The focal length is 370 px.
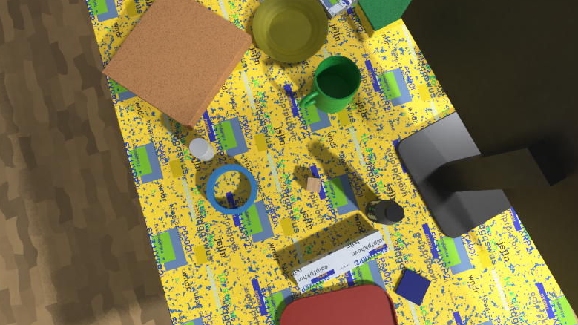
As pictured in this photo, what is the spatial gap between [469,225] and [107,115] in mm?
1478

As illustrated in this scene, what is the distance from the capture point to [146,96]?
707 millimetres

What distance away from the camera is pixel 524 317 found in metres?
0.71

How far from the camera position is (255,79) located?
0.75 metres

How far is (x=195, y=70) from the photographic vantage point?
715mm

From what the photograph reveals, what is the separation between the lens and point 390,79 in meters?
0.76

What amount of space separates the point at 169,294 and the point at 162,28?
51.8 cm

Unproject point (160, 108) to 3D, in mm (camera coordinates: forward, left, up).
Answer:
(705, 247, 104)

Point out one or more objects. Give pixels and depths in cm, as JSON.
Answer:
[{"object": "plate", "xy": [290, 26], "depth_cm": 76.3}, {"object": "monitor", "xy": [528, 120], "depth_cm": 47.6}, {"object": "bottle", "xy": [384, 211], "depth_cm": 61.7}]

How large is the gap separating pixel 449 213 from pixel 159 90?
61.5cm

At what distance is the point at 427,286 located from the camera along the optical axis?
0.71 metres

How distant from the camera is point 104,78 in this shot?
1613 millimetres

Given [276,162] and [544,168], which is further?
[276,162]

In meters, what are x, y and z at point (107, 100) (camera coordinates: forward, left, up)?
(1.602, 0.796, 0.272)

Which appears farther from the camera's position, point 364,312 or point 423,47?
point 364,312

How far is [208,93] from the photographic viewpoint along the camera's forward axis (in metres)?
0.71

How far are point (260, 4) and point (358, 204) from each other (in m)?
0.45

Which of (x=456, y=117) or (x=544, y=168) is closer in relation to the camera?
(x=544, y=168)
